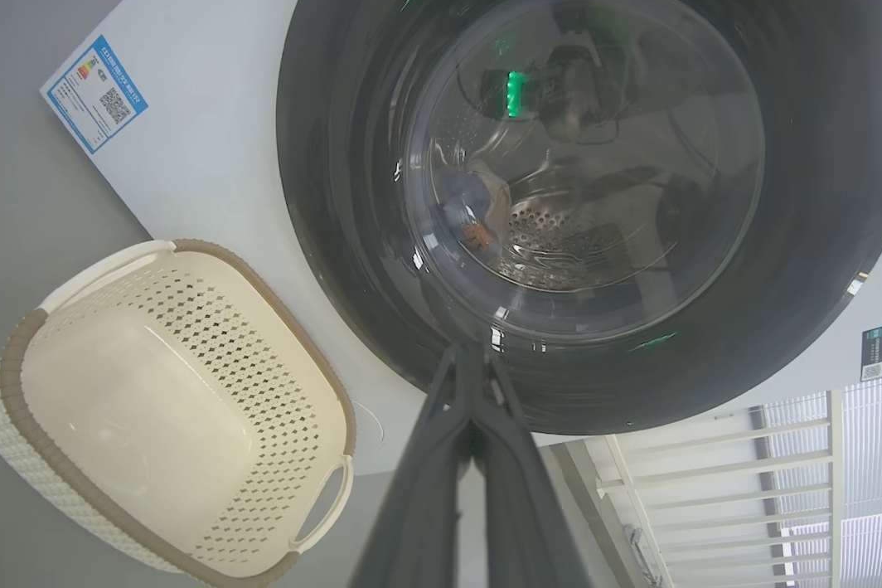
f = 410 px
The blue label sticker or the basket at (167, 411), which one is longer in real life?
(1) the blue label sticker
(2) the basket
2
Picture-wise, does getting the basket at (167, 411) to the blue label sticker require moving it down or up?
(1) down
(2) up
2
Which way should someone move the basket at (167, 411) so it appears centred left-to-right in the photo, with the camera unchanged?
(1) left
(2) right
2
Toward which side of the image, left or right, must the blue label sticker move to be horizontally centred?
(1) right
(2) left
1
